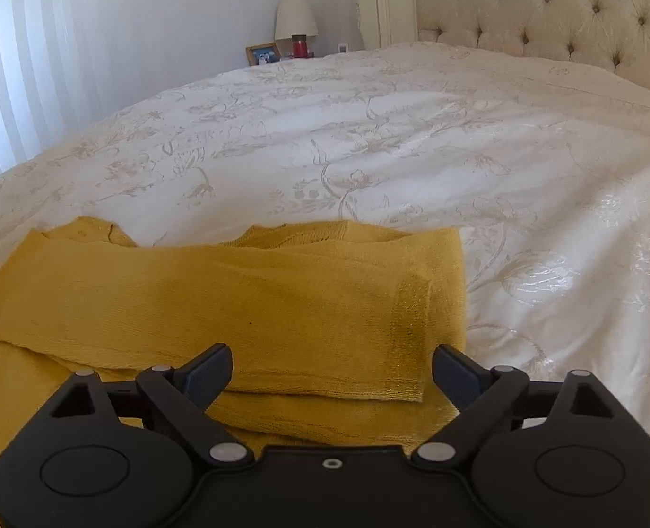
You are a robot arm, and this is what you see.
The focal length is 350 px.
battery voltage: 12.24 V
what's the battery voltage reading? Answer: 12.24 V
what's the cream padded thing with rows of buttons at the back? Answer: it's a tufted headboard.
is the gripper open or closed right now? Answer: the gripper is open, with a wide gap between its two fingers.
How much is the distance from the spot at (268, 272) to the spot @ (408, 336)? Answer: Approx. 3.8 in.
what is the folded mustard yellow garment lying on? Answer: it's lying on the bed, on top of the pale floral bedspread.
